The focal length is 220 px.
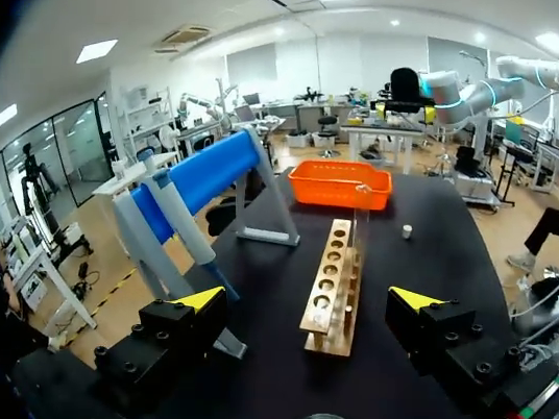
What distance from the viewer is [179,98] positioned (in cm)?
455.0

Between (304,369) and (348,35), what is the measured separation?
555.8 centimetres

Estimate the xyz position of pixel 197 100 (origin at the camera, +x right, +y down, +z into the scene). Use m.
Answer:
(-1.085, -1.383, 2.462)

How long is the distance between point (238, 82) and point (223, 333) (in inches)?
254.55

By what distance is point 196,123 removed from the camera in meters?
3.282

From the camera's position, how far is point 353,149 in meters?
1.823

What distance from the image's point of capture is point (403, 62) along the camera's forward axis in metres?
3.488

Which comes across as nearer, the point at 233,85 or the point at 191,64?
the point at 233,85

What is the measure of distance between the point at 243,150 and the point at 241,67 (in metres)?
6.204

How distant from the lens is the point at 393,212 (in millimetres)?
557

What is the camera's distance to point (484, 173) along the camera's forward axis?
1561 mm

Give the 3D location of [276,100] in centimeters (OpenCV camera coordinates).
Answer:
(-12.5, -281.2, 524.1)

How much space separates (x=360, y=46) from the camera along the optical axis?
12.151 feet

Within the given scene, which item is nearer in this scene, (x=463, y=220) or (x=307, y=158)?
(x=463, y=220)

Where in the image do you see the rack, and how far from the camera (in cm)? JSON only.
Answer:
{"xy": [332, 282], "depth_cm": 30.2}

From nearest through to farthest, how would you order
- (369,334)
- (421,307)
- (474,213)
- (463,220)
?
(421,307)
(369,334)
(463,220)
(474,213)

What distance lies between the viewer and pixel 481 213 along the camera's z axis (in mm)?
1532

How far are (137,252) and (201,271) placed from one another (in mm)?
272
